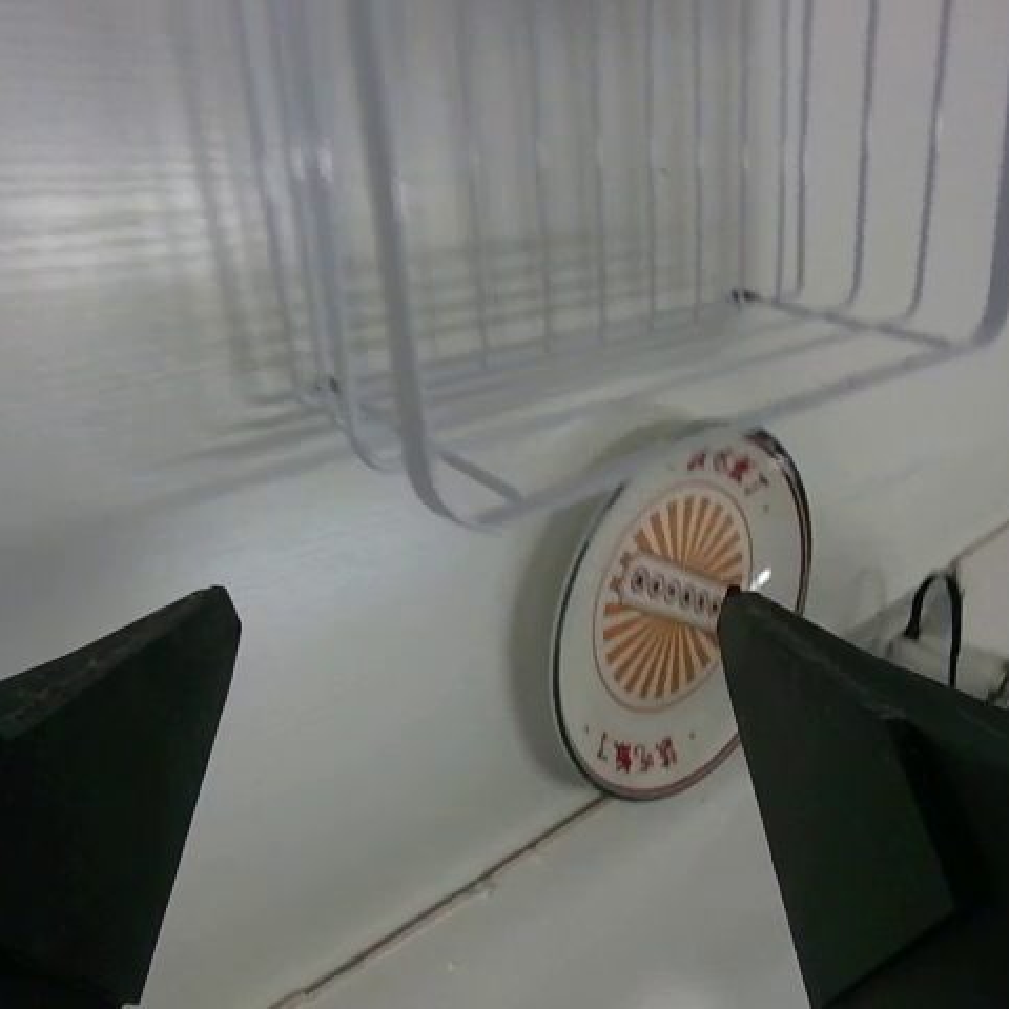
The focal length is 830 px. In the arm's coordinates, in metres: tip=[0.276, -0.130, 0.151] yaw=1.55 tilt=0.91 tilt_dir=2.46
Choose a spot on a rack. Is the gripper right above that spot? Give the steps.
Rack: at (408, 431)
Going straight down, the gripper lands at: (195, 493)
Gap right in the picture ~ 0.081 m
Gap up in the picture ~ 0.014 m
Picture right, in the arm's axes = (cos(yaw), sin(yaw)) = (cos(1.55), sin(1.55)) = (0.021, 1.000)
Picture up, in the arm's axes = (-sin(yaw), cos(yaw)) = (-1.000, 0.021)
Move = gap right * picture right + gap up * picture up = 0.081 * (0.021, 1.000) + 0.014 * (-1.000, 0.021) = (-0.012, 0.081) m
Goal = tip + move = (0.276, -0.130) + (-0.012, 0.081) = (0.264, -0.049) m
Distance to move = sqrt((-0.012)**2 + 0.081**2) = 0.082 m
Lined up (within 0.02 m)? 0.082 >= 0.02, so no
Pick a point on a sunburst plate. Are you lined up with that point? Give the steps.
Sunburst plate: at (682, 610)
Going straight down, the gripper lands at: (195, 493)
Gap right in the picture ~ 0.248 m
Gap up in the picture ~ -0.094 m
Picture right, in the arm's axes = (cos(yaw), sin(yaw)) = (cos(1.55), sin(1.55)) = (0.021, 1.000)
Picture up, in the arm's axes = (-sin(yaw), cos(yaw)) = (-1.000, 0.021)
Move = gap right * picture right + gap up * picture up = 0.248 * (0.021, 1.000) + (-0.094) * (-1.000, 0.021) = (0.099, 0.246) m
Goal = tip + move = (0.276, -0.130) + (0.099, 0.246) = (0.375, 0.116) m
Distance to move = sqrt(0.099**2 + 0.246**2) = 0.265 m
Lined up (within 0.02 m)? 0.265 >= 0.02, so no
